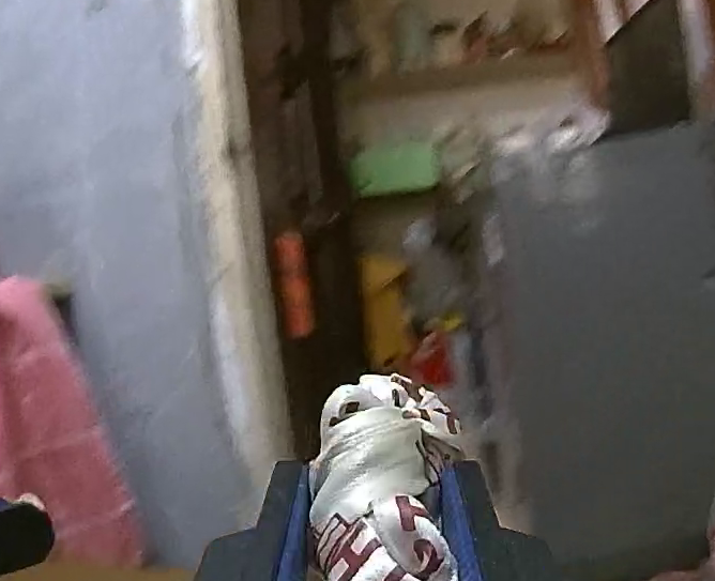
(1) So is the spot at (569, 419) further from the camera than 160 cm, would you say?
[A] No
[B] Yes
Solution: [A] No
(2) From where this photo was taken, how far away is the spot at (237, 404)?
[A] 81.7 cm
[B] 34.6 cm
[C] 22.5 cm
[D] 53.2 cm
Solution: [A] 81.7 cm
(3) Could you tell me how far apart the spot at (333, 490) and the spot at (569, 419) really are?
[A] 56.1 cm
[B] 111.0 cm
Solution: [B] 111.0 cm
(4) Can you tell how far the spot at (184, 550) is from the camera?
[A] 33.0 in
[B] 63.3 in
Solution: [A] 33.0 in
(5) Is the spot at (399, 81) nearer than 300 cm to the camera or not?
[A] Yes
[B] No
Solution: [A] Yes
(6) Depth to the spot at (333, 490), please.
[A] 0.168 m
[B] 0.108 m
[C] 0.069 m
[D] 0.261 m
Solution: [B] 0.108 m
